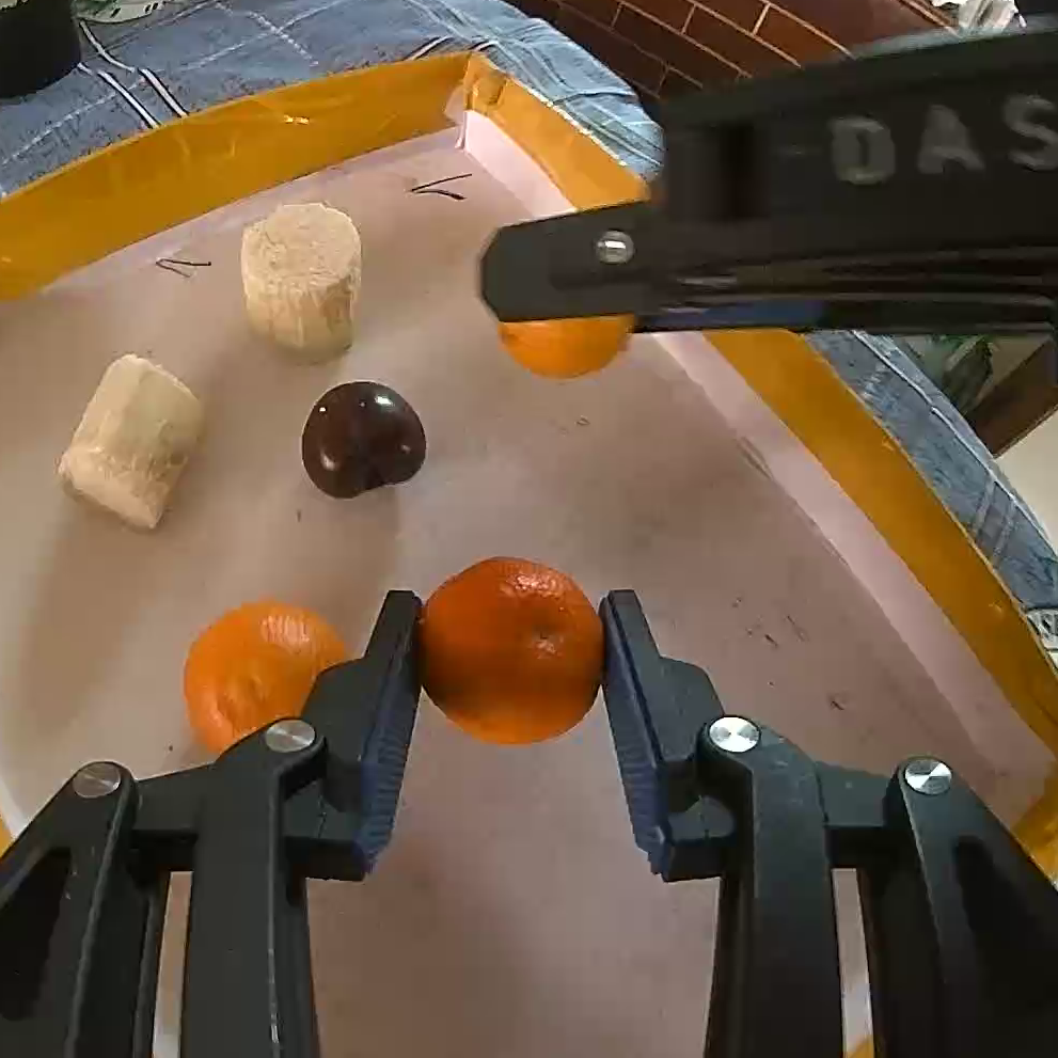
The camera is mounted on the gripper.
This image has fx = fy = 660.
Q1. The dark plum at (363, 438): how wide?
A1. 1.2 in

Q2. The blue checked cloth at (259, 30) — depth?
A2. 10.5 in

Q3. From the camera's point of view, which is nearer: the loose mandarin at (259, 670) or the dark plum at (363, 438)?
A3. the loose mandarin

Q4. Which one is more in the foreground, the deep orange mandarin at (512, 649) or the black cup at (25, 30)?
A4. the deep orange mandarin

